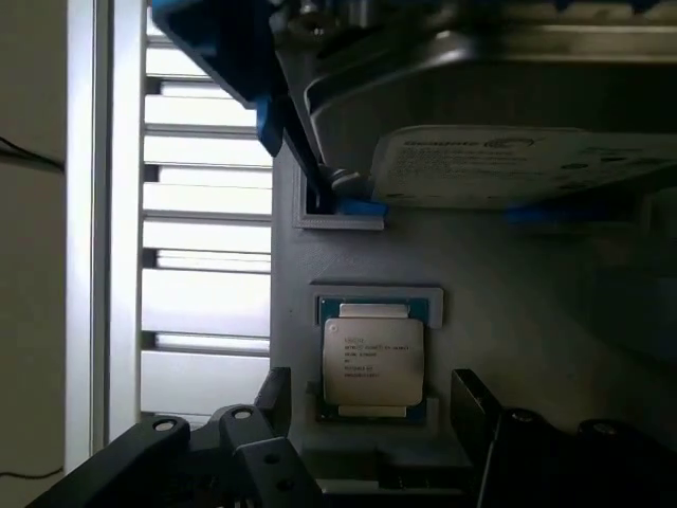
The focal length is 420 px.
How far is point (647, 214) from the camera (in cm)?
14.0
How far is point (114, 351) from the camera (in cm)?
19.5
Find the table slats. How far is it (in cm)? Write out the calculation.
Position in the image: (206, 318)
Edges: (143, 214), (270, 216)
Apparent size = √((270 − 143)² + (216 − 214)²) = 127 px
Actual size ≈ 6.0 cm
Distance = focal length × actual size ÷ apparent size = 420 × 6.0 ÷ 127 = 19.8 cm
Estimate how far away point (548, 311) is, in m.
0.180
